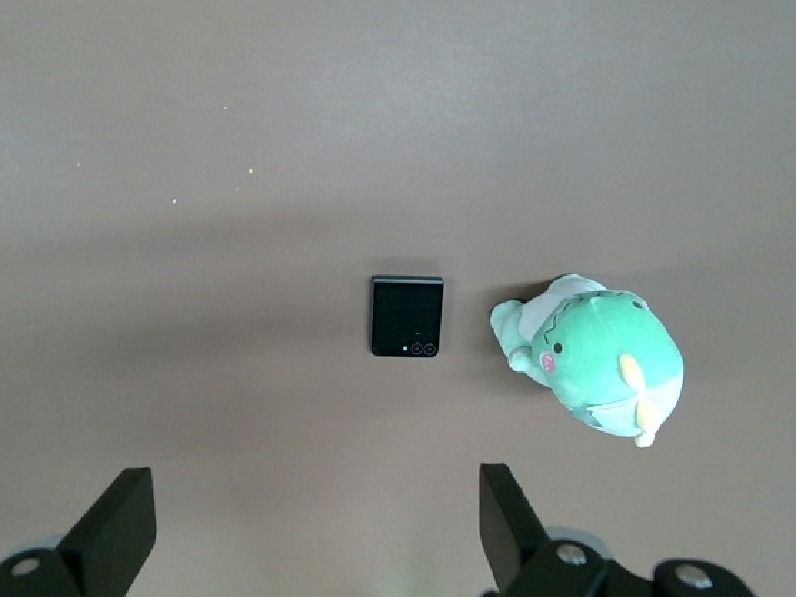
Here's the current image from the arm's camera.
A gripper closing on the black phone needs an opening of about 7 centimeters.
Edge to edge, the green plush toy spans 10 centimeters.
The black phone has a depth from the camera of 56 centimeters.
